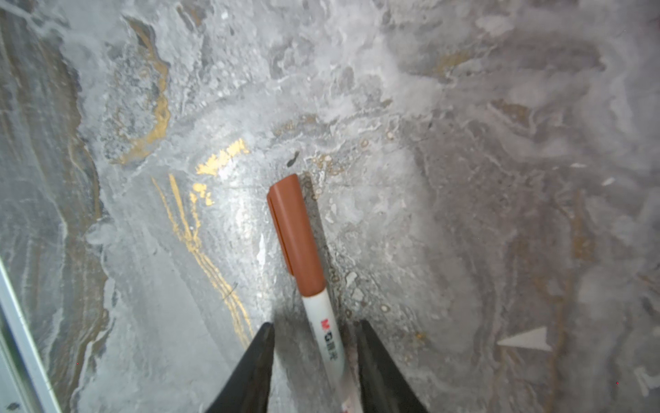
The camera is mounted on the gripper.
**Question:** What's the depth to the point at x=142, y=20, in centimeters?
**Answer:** Approximately 8.9 centimeters.

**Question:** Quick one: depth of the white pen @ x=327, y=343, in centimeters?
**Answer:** Maybe 8.7 centimeters.

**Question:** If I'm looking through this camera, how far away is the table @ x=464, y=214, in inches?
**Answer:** 3.5 inches, roughly.

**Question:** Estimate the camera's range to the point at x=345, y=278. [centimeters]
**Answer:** 9.3 centimeters, roughly.

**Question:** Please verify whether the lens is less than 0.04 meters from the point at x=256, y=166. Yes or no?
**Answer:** no

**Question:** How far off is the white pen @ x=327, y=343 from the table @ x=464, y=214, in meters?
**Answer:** They're about 0.069 meters apart.

